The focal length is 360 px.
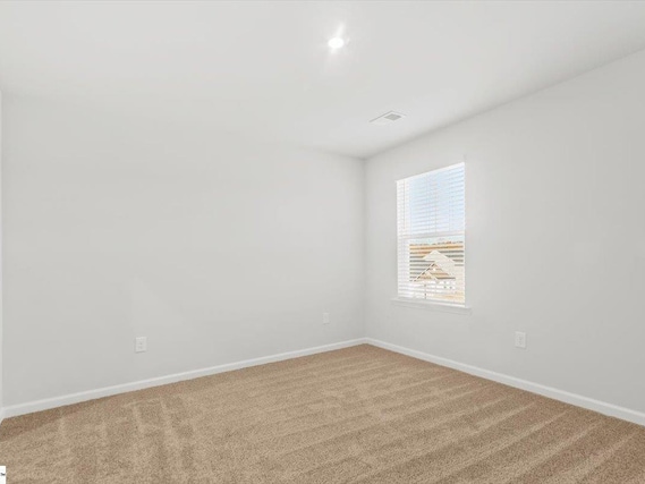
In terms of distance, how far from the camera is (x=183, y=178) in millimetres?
3383

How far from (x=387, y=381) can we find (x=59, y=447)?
94.5 inches

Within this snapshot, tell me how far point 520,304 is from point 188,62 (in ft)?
10.2

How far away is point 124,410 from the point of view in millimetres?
2631

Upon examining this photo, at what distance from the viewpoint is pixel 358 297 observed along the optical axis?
4.66 meters

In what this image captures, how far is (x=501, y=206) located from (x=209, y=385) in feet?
9.84

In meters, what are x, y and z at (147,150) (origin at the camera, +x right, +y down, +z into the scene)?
(-1.57, -0.83, 3.21)

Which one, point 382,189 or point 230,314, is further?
point 382,189

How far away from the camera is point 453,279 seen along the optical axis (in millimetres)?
3639

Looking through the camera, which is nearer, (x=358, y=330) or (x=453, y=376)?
(x=453, y=376)

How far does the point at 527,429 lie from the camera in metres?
2.32

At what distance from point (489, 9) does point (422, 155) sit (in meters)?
2.02

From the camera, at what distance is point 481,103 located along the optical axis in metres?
3.13

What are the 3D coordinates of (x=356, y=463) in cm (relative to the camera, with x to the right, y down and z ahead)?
(18, 118, 194)

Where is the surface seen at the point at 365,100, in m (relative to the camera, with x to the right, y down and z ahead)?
(0.35, -1.17, 3.00)

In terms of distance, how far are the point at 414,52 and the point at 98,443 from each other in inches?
122

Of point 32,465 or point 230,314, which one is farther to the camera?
point 230,314

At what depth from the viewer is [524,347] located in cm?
301

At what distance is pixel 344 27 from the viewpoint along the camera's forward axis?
2045 mm

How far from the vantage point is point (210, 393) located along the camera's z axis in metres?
2.96

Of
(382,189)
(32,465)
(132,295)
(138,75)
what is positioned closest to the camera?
(32,465)

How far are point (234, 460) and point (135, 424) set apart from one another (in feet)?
2.94

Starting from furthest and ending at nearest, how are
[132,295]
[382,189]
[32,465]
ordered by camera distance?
[382,189]
[132,295]
[32,465]
